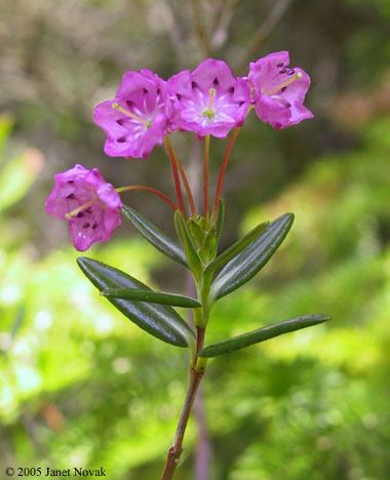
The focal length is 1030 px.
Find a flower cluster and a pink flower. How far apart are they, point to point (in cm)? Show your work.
Flower cluster: at (165, 117), depth ≈ 21.0 cm
Pink flower: at (134, 116), depth ≈ 22.4 cm
Gap in the image plane ≈ 0.7 cm
Depth gap = 22.4 - 21.0 = 1.4 cm
Distance = √(gap in the image plane² + depth gap²) = √(0.7² + 1.4²) = 1.6 cm
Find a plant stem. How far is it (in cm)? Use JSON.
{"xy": [224, 169], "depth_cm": 21.7}
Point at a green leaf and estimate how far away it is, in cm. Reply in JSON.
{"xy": [262, 334], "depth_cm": 20.7}
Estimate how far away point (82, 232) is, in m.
0.22
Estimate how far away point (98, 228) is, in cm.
21.9
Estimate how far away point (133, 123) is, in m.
0.22
